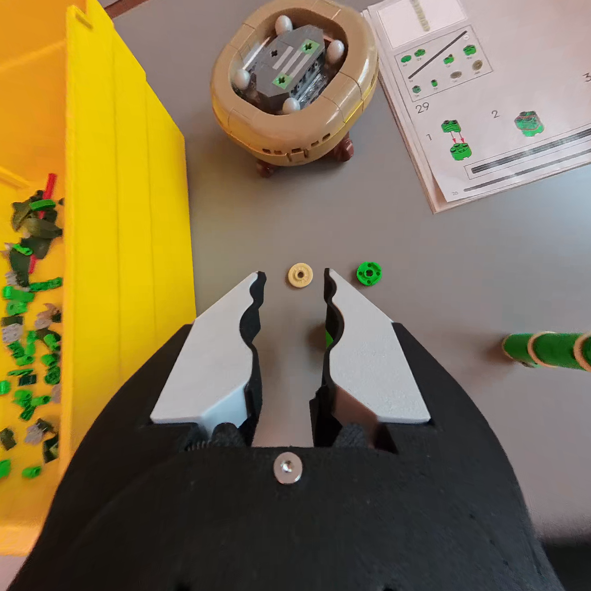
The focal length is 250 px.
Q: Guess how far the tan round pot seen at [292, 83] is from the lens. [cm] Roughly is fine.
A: 14
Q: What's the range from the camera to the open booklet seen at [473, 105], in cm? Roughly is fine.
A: 17
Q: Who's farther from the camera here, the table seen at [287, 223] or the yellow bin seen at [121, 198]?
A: table
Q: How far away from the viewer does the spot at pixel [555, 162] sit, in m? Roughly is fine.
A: 0.16
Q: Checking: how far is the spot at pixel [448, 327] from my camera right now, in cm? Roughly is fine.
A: 16
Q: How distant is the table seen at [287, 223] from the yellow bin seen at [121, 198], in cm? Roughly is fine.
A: 10
